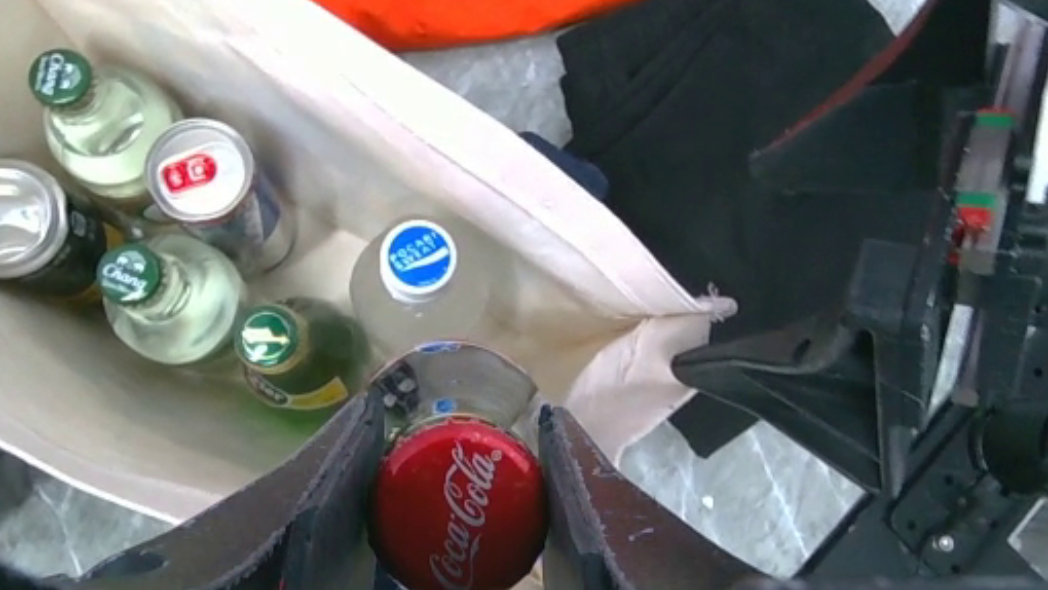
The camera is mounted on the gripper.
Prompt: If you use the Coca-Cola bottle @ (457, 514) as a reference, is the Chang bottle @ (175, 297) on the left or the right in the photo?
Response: left

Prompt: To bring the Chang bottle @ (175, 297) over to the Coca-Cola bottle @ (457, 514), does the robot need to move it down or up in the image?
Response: down

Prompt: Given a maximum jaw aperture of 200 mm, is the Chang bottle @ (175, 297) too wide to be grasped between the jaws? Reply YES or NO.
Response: NO

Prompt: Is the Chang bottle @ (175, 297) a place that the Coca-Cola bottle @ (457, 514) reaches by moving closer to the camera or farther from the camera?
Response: farther

